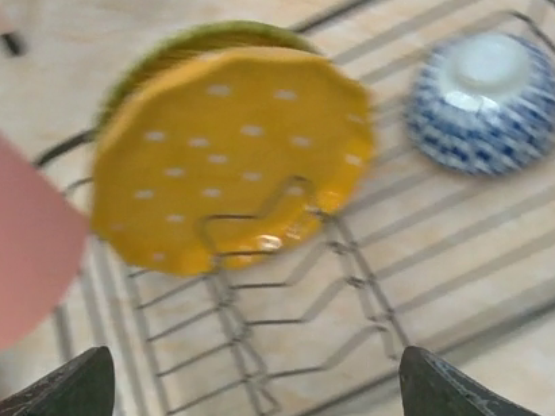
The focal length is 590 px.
Operator: Is the gripper opening of 12 centimetres too narrow to fit around the yellow ribbed plate seen at (x=246, y=120)?
1) No
2) Yes
Robot: 2
Operator: Given that the dish rack seen at (x=258, y=347) won't move, must the patterned bowl seen at (x=485, y=103) go left or right to reach it?
1) left
2) right
Robot: 1
Operator: Horizontal direction for moving the yellow ribbed plate seen at (x=246, y=120) to the patterned bowl seen at (x=485, y=103)? (left/right)
1) left
2) right
Robot: 2
